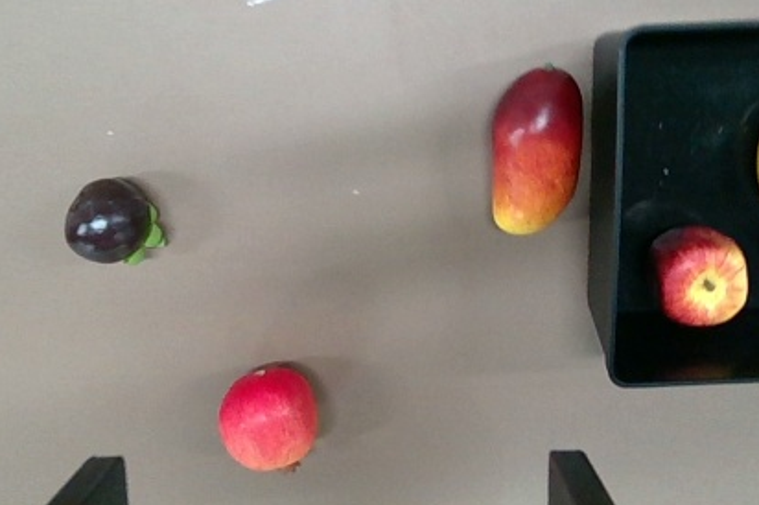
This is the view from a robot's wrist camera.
In this photo, which edge of the small plain red fruit at (268,417) faces toward the apple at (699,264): right or left?
Right
If you rotated this photo by 180 degrees, would the small plain red fruit at (268,417) be the higher of the two, compared with the apple?
Yes
If you reflected this image in a mirror held along its bottom edge, would the reflection show the apple to the right or left of the small plain red fruit at (268,417)?
Right
